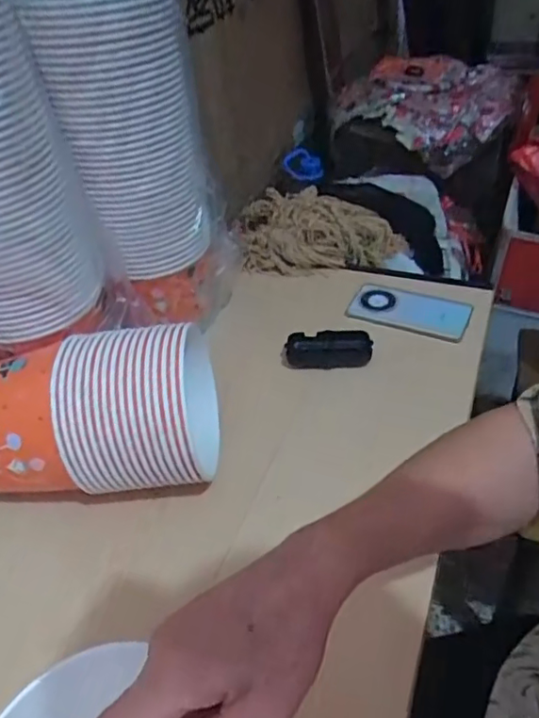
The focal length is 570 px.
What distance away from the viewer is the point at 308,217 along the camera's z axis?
93.0 cm

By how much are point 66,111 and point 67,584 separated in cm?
46.0

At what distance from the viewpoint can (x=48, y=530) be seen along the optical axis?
593 mm

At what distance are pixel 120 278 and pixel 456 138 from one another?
46.16 inches

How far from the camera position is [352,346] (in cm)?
74.9

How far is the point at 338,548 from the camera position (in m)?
0.291

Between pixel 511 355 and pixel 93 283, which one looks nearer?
pixel 93 283

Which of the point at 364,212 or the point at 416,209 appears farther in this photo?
the point at 416,209

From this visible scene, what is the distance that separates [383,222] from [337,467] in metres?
0.421

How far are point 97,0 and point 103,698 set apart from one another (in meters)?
0.543

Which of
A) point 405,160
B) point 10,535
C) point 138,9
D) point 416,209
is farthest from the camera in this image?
point 405,160

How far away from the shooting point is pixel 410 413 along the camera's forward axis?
0.962 meters

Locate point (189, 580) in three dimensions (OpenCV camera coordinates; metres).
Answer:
(-0.078, 0.219, 0.565)

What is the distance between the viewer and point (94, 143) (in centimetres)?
58.8

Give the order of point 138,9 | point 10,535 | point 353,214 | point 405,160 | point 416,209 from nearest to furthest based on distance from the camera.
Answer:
point 138,9 → point 10,535 → point 353,214 → point 416,209 → point 405,160

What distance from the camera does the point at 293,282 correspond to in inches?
35.60

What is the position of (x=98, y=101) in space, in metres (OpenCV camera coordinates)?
(-0.170, -0.256, 0.564)

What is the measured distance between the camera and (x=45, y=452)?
53.8 cm

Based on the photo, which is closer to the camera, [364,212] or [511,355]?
[364,212]

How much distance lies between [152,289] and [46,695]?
450 mm

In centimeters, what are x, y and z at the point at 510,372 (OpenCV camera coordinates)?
(58.2, 3.3, 137.6)

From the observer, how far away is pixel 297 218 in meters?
0.928

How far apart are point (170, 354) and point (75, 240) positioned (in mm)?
164
